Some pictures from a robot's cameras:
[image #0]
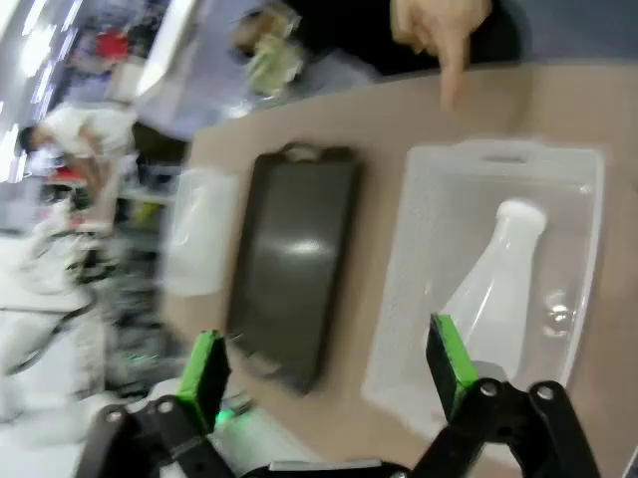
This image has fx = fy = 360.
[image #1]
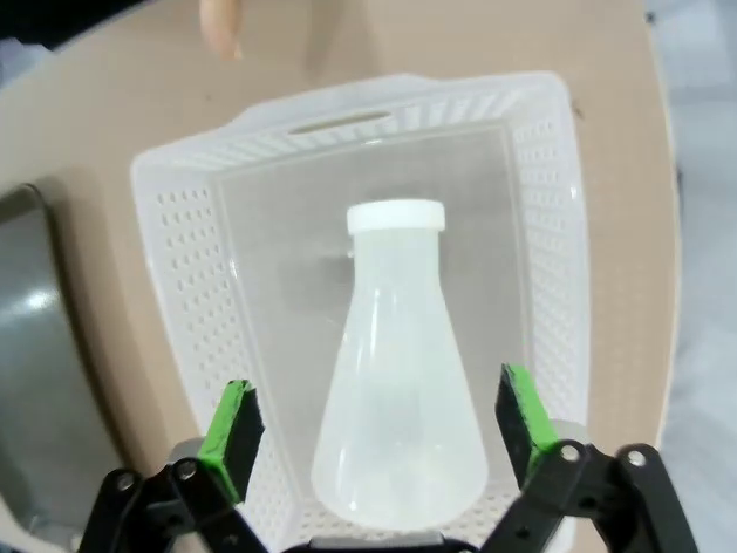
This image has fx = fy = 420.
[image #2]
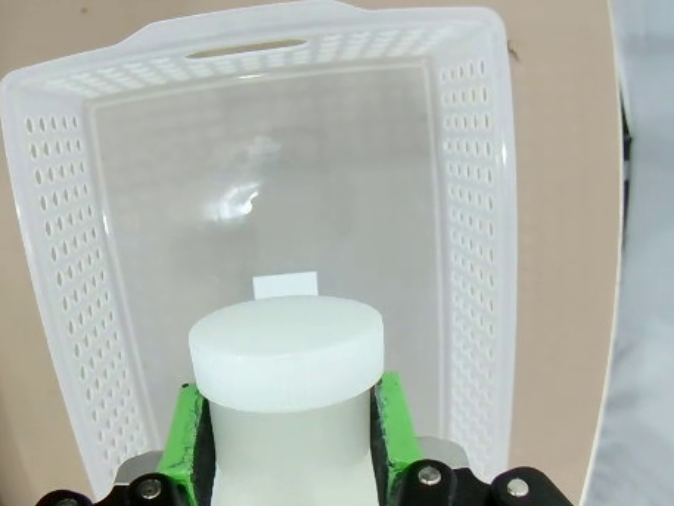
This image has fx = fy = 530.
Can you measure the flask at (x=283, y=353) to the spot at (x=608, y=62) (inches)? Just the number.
11.0

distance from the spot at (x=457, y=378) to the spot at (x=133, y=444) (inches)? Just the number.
7.7

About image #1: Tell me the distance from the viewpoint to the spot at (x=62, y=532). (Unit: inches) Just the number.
13.9

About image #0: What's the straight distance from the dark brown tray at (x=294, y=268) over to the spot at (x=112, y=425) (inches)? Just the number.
21.0

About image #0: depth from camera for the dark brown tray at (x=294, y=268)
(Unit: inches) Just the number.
24.1

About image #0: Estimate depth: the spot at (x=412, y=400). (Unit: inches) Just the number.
15.3

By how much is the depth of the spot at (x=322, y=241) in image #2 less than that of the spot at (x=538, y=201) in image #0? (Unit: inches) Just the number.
1.9

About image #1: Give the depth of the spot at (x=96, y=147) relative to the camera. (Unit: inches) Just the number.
10.3

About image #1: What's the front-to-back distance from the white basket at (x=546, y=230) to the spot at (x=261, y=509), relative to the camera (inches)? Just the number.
1.6

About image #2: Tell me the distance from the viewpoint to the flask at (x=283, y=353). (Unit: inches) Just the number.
4.9

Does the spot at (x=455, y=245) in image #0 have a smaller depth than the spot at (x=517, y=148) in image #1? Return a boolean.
false

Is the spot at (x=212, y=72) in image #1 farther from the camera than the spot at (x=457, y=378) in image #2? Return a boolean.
false

